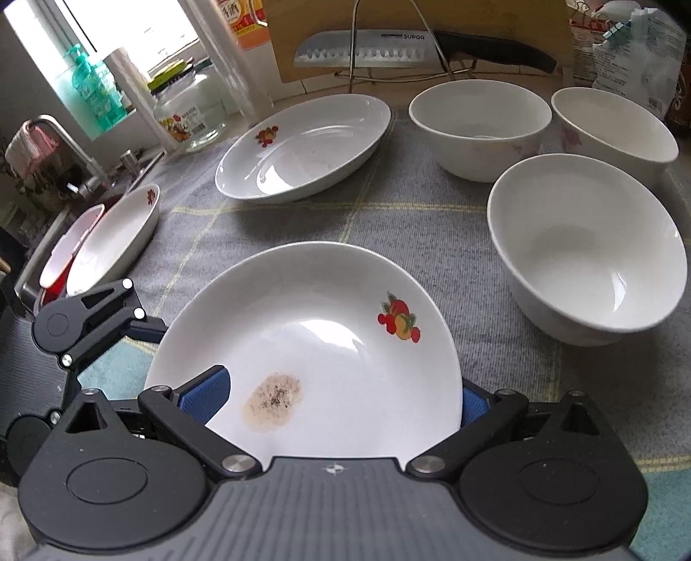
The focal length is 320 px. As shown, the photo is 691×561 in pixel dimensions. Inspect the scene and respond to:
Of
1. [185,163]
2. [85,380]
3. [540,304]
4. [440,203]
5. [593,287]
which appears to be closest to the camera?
[540,304]

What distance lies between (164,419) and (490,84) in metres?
0.303

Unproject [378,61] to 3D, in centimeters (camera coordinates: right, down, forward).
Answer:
(4.8, -26.1, 28.6)

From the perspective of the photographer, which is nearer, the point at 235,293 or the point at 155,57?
the point at 235,293

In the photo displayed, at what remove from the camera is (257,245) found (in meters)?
0.258

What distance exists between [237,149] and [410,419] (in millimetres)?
321

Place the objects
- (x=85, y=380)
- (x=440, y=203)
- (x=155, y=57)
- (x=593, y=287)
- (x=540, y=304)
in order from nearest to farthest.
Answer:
(x=540, y=304)
(x=593, y=287)
(x=440, y=203)
(x=85, y=380)
(x=155, y=57)

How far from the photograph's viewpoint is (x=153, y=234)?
12.94 inches

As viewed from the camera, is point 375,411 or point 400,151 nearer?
point 375,411

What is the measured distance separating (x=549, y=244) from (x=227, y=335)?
19.5cm

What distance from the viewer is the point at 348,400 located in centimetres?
14.7

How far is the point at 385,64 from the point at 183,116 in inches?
12.34

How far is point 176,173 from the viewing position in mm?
421

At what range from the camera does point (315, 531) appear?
0.131 feet

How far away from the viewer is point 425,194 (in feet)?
0.745

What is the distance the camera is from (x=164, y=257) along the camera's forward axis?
0.298 m

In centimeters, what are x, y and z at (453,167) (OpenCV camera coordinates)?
(8.5, -9.3, 20.9)

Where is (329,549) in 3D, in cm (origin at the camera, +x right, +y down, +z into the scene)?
(-0.1, 3.7, 3.6)

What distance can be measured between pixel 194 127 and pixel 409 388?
1.625 ft

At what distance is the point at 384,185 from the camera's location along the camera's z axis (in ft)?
0.809

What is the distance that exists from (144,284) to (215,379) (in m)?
0.229

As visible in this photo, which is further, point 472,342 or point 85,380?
point 85,380

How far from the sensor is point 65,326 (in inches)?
6.19
